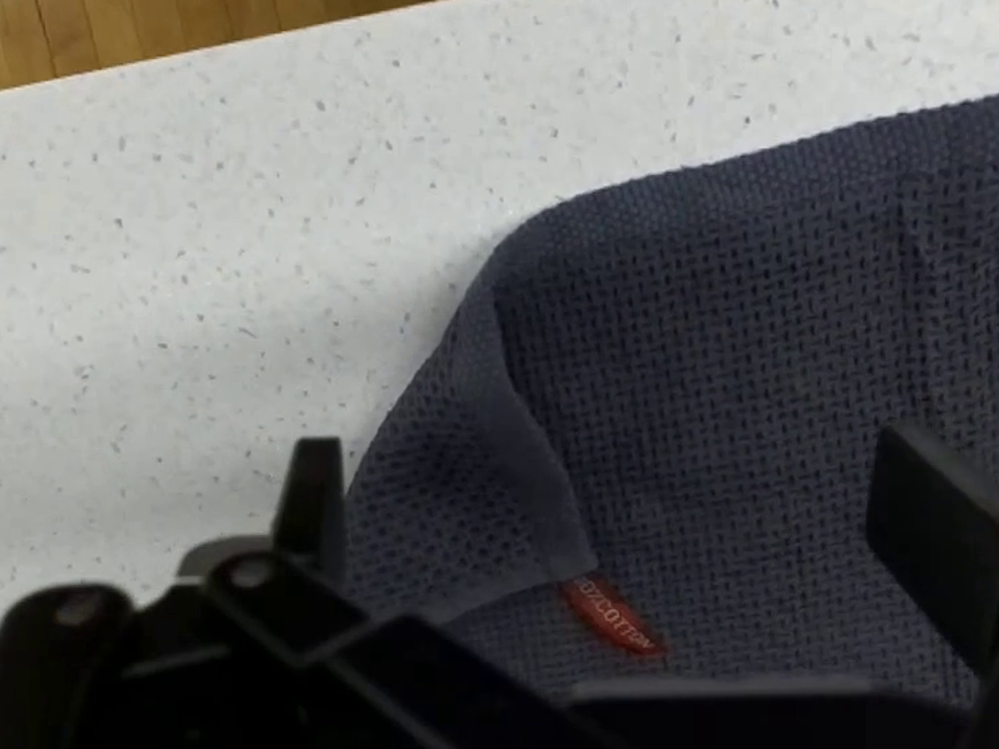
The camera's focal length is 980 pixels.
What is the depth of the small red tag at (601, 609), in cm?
32.7
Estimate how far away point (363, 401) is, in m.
0.326
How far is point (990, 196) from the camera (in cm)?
27.1
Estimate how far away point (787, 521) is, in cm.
31.1
